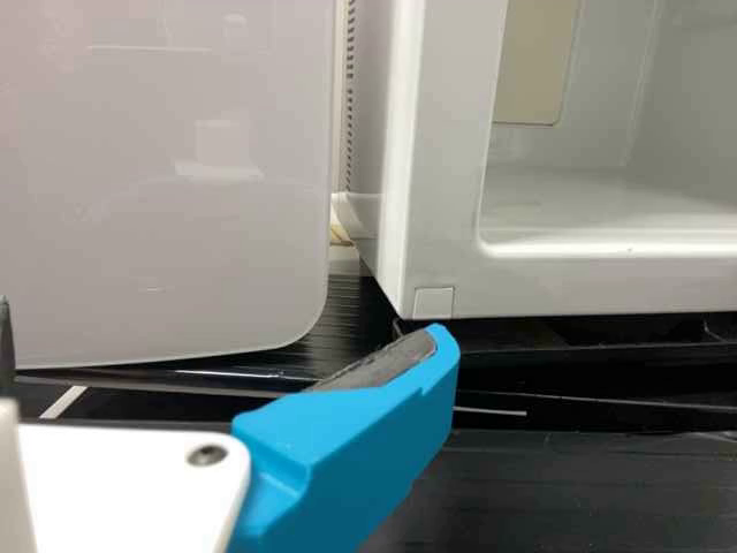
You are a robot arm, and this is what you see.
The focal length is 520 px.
direct distance point (564, 163)–point (659, 72) (cm) = 11
point (174, 210) vs point (564, 163) nearer camera = point (174, 210)
range point (703, 115) to point (177, 351) (cm) = 45
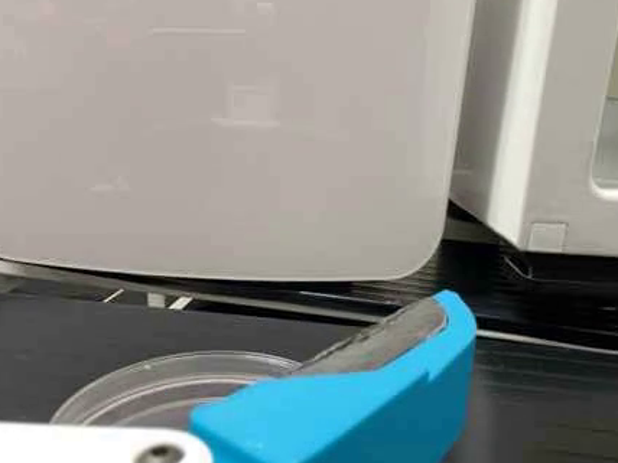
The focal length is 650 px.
direct distance point (406, 224)–point (143, 335) (cm) = 15
point (423, 225) vs point (555, 56) nearer camera = point (555, 56)
range point (555, 56) to point (25, 43) (cm) = 27
